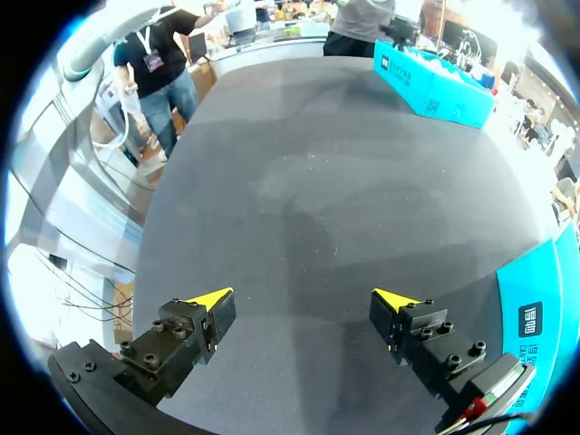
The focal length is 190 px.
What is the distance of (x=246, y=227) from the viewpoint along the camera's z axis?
0.882ft

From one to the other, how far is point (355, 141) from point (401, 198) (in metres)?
0.143

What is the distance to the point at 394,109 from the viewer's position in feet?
1.274

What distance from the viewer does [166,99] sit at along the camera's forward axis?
2.454ft

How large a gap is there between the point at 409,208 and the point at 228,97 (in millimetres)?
599

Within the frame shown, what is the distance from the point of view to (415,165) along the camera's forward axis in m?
0.299

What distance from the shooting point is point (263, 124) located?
0.381 meters

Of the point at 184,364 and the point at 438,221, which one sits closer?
the point at 184,364

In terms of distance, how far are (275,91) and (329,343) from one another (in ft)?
1.999

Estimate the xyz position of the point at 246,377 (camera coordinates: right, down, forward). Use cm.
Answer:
(-7.2, 19.6, 17.5)

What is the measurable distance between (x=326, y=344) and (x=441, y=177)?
342 millimetres

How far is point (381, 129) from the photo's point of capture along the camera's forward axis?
0.349m

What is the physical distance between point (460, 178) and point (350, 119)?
27.2 cm

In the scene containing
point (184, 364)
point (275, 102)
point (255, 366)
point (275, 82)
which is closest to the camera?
point (184, 364)

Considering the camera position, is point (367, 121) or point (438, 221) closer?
point (438, 221)

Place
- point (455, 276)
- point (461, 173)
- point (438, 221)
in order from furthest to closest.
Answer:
point (461, 173) > point (438, 221) > point (455, 276)

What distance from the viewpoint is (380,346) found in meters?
0.183

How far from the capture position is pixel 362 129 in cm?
35.0

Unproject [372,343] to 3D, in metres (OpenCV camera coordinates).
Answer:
(0.084, 0.146, 0.186)

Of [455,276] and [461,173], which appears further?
[461,173]

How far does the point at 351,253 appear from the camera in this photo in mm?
240

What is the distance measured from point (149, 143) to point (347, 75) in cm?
245.9

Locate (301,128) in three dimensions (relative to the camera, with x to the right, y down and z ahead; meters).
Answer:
(-0.004, -0.197, 0.361)
